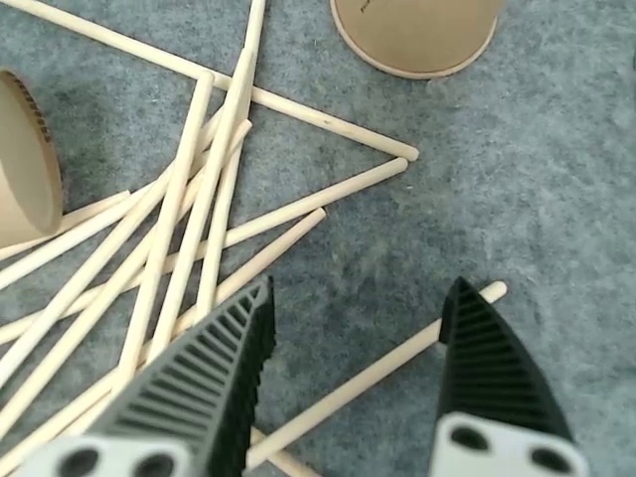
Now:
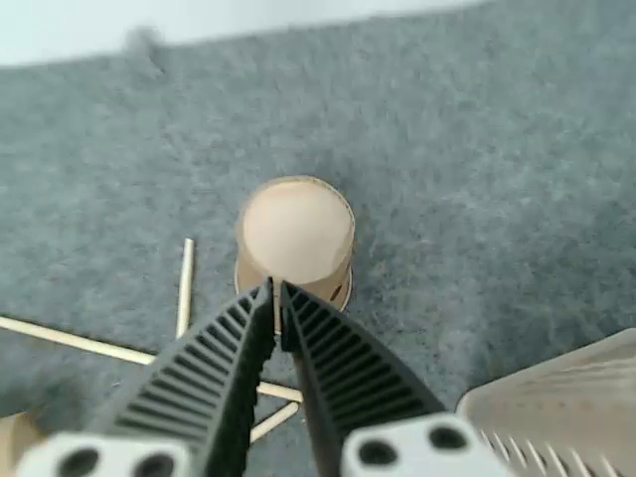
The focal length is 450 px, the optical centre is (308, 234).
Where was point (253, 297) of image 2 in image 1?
on the gripper
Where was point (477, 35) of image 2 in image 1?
out of view
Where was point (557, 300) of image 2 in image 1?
out of view
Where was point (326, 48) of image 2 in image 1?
out of view
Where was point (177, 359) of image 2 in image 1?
on the gripper
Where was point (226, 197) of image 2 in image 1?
out of view
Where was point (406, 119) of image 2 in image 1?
out of view
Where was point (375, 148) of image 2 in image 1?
out of view
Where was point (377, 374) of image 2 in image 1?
on the gripper
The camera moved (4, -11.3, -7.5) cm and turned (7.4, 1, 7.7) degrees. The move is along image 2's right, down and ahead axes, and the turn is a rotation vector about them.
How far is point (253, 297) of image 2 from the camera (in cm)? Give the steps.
In image 1: it moves with the camera, so can't triangulate
Depth: about 12.2 cm
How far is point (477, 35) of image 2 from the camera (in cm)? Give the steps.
In image 1: out of view, so can't triangulate
Depth: about 40.1 cm
